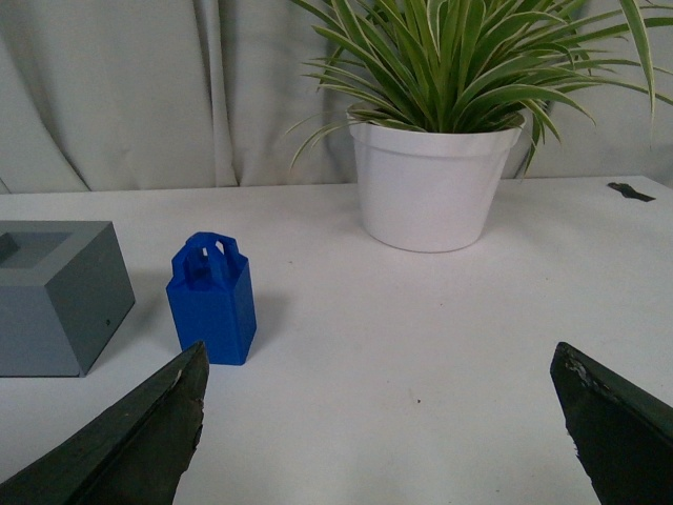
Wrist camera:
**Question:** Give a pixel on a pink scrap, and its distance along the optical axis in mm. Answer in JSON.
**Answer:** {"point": null, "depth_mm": null}

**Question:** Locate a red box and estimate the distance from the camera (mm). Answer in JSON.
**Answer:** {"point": null, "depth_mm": null}

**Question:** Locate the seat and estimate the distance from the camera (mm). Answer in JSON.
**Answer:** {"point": null, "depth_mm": null}

